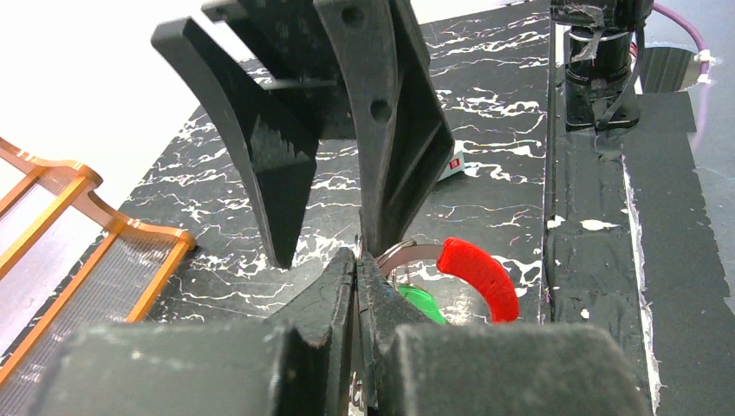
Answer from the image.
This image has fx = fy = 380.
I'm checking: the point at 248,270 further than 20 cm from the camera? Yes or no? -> Yes
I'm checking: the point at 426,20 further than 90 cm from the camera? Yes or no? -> No
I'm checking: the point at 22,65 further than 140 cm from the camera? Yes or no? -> No
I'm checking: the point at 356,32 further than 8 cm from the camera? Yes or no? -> Yes
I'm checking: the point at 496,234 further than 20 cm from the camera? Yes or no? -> Yes
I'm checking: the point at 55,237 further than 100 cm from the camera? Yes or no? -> No
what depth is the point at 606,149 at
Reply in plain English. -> Around 39.4 cm.
